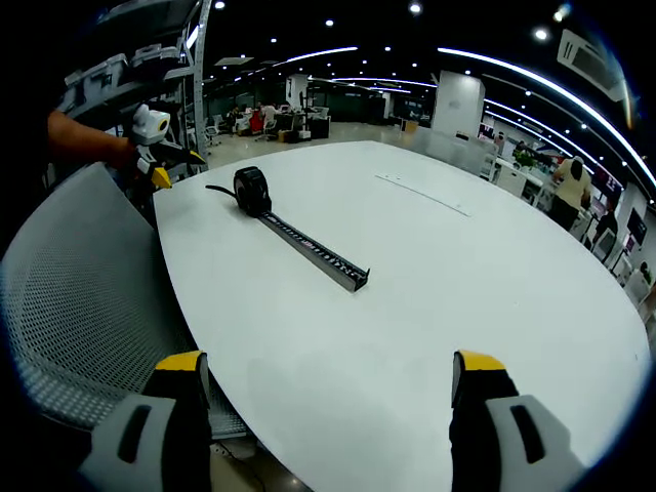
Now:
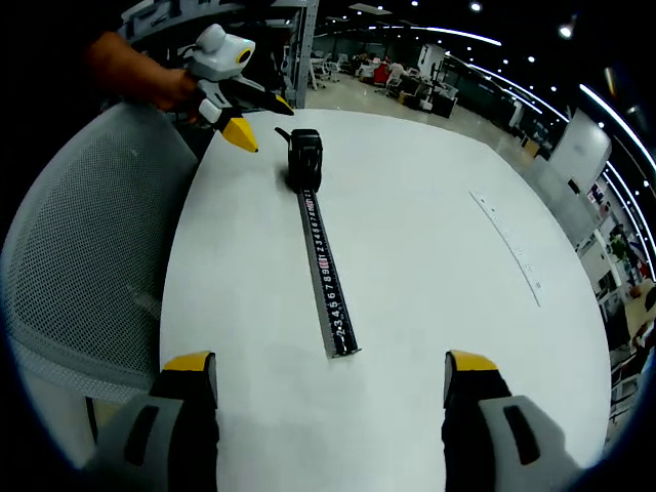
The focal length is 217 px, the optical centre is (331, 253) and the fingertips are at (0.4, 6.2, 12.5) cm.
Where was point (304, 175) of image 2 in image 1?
[258, 201]
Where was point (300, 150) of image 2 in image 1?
[250, 181]
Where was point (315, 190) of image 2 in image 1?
[269, 210]
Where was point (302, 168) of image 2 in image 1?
[256, 194]
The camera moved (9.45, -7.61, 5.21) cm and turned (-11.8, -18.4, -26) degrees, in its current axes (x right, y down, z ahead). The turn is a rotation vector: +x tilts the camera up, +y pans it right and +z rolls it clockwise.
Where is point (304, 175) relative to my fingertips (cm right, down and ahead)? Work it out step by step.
Match in image 1: (258, 201)
Lens distortion: small
With the camera's turn undone = (258, 201) rotated by (11.8, 18.4, 26) degrees = (367, 142)
Parallax in x = 367 − 304 = 63 px
Pixels from centre = 367 − 331 = 36 px
Depth = (focal length × move right − pixels from centre × move ahead) / parallax = (217 × 9.45 − 36 × 5.21) / 63 = (2050.65 − 187.56) / 63 = 1863.09 / 63 = 29.6 cm
Right of the camera ≈ -3.8 cm
Down from the camera ≈ -11.1 cm
From the fingertips = (right, down, depth) − fingertips = (-3.8, -11.1, 29.6) − (0.4, 6.2, 12.5) = (-4.2, -17.3, 17.1) cm
Between the fingers? no
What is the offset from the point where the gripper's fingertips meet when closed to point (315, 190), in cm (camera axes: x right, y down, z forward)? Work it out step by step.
Match in image 1: (269, 210)
Lens distortion: small
With the camera's turn undone = (269, 210) rotated by (11.8, 18.4, 26) degrees = (373, 155)
Parallax in x = 373 − 315 = 58 px
Pixels from centre = 373 − 331 = 42 px
Depth = (focal length × move right − pixels from centre × move ahead) / parallax = (217 × 9.45 − 42 × 5.21) / 58 = (2050.65 − 218.82) / 58 = 1831.83 / 58 = 31.6 cm
Right of the camera ≈ -2.4 cm
Down from the camera ≈ -9.5 cm
From the fingertips = (right, down, depth) − fingertips = (-2.4, -9.5, 31.6) − (0.4, 6.2, 12.5) = (-2.8, -15.7, 19.1) cm
Between the fingers? no
